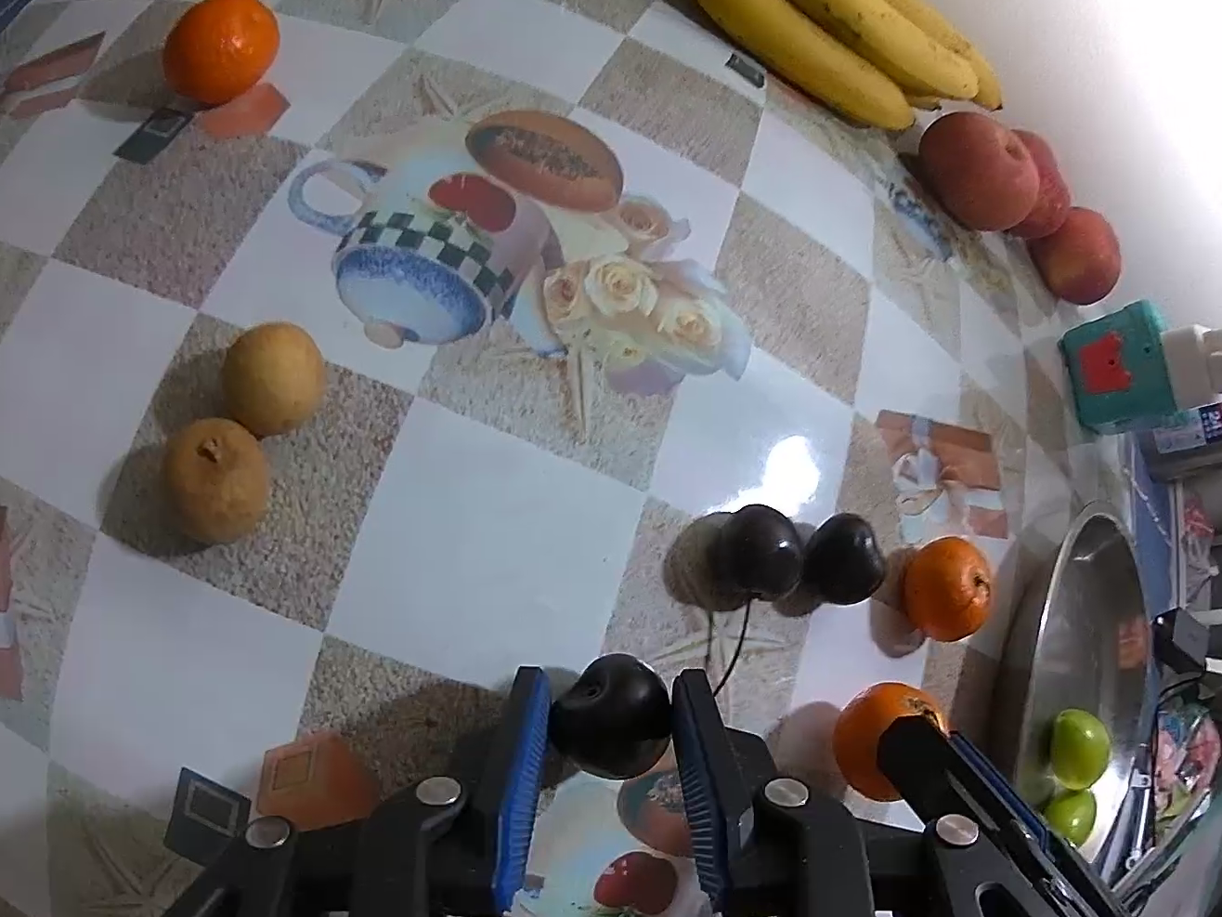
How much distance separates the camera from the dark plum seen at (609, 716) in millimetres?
about 118 millimetres
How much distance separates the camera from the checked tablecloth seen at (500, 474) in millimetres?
about 140 millimetres
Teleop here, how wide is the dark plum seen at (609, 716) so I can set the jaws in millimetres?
about 27 millimetres
